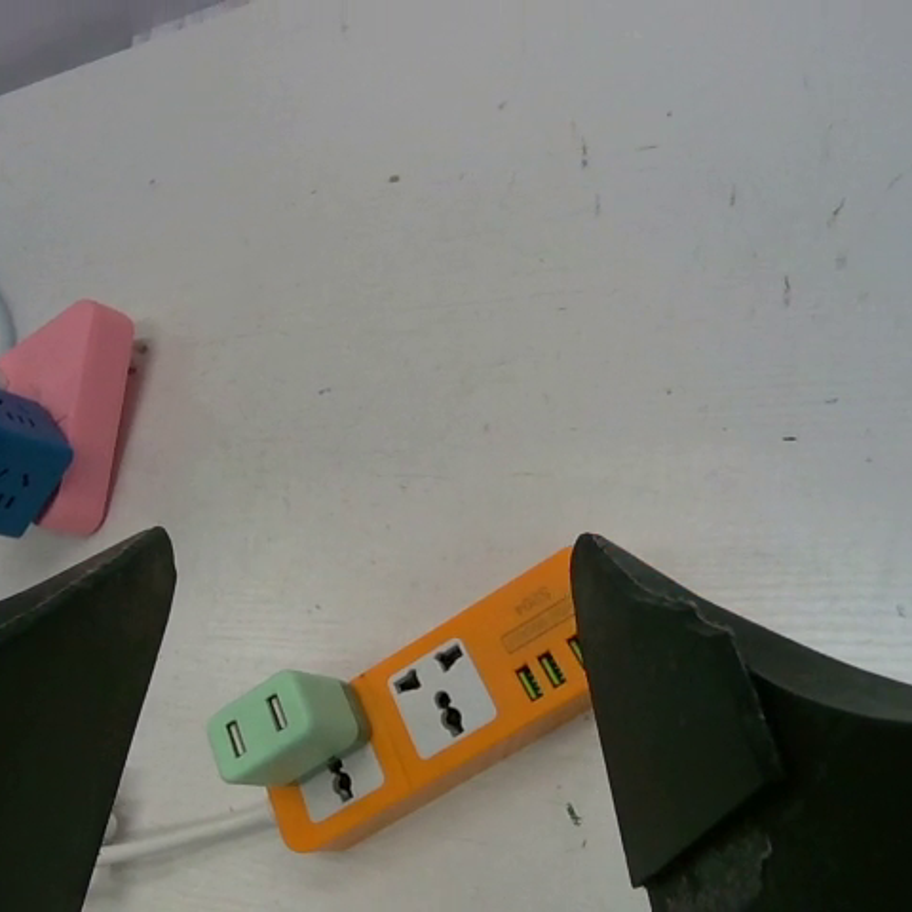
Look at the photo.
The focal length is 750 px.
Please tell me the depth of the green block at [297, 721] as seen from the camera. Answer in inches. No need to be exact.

10 inches, roughly.

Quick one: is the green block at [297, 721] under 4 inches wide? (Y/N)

Y

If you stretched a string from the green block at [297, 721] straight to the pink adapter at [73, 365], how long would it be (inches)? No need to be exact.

Somewhere around 11 inches.

